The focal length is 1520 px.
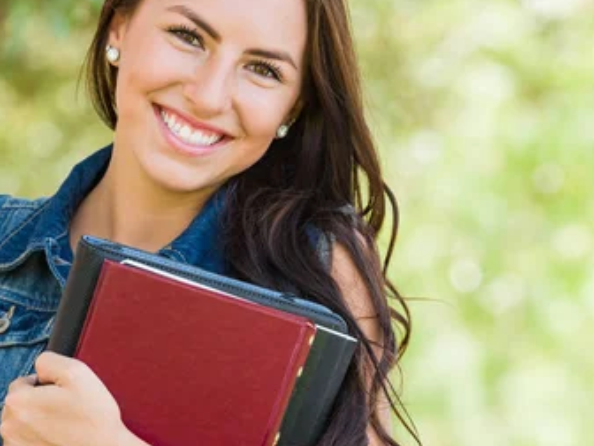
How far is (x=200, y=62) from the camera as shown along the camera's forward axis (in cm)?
220

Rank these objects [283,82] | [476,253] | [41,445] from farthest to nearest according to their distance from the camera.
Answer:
[476,253] > [283,82] > [41,445]

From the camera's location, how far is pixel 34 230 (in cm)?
238

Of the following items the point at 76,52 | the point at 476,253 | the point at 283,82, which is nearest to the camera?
the point at 283,82

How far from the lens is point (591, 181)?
13.4m

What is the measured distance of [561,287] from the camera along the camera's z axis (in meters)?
13.6

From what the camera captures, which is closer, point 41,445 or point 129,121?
point 41,445

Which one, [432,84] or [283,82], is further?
[432,84]

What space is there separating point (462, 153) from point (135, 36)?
9577 millimetres

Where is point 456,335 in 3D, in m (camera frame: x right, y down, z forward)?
(1.42, 1.00, 13.52)

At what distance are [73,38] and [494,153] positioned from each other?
5.83 m

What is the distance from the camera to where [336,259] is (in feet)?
7.40

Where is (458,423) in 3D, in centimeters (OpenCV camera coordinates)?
(152, 188, 1427)

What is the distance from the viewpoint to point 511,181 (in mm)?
13332

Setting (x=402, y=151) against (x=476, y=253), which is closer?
(x=402, y=151)

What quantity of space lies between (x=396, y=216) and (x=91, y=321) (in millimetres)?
636

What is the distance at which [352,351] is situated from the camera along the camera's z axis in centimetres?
191

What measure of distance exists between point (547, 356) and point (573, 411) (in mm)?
654

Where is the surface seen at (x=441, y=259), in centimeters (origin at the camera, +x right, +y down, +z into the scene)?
(117, 29, 1234)

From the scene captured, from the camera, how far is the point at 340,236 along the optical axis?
2279 mm

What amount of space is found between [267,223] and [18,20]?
2.20 m

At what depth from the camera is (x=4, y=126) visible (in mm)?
8984

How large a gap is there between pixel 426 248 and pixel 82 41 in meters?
4.79
